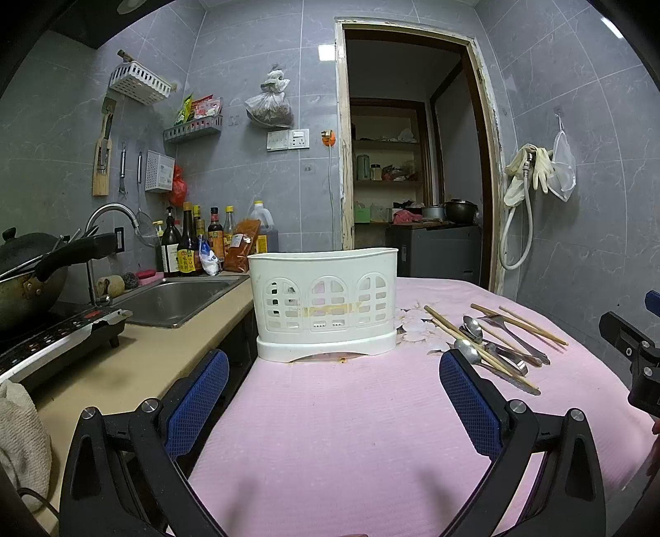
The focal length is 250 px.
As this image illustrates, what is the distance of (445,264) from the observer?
1375 mm

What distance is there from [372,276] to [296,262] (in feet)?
0.294

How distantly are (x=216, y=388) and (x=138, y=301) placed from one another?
2.440ft

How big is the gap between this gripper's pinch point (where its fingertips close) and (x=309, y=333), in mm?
168

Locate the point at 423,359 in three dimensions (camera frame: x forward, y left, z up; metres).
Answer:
(0.284, -0.112, -0.097)

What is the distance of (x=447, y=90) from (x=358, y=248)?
1629 millimetres

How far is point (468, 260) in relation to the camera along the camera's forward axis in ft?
4.529

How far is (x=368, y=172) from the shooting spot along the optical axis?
2145 mm

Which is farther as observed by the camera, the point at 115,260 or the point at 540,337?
the point at 115,260

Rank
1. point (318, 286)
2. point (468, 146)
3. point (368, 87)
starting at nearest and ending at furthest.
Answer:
point (318, 286), point (468, 146), point (368, 87)

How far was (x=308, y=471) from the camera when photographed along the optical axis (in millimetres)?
135

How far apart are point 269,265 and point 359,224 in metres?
1.968

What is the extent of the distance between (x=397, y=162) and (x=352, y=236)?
155.0cm

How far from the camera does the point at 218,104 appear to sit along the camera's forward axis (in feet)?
2.673

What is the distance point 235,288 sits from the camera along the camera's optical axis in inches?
25.52

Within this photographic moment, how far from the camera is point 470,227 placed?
1340 millimetres

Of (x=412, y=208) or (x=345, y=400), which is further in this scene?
(x=412, y=208)

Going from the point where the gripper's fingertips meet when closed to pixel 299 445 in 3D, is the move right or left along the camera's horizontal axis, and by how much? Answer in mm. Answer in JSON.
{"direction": "left", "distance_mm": 24}

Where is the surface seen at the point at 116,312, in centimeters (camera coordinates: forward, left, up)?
(27.1, 31.7, -4.9)

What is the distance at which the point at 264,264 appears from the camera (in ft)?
0.928

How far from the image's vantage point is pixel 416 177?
2.137 m

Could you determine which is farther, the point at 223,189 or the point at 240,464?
the point at 223,189

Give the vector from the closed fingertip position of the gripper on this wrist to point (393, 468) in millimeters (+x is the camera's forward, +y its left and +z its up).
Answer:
(3, -43, -95)

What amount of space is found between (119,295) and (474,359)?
0.863 meters

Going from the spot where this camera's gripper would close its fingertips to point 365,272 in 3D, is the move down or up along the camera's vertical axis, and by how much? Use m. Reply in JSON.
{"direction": "up", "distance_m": 0.042}

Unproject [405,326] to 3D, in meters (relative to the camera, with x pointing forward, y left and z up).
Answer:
(0.384, -0.116, -0.075)

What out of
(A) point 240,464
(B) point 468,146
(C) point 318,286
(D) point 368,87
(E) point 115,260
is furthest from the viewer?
(D) point 368,87
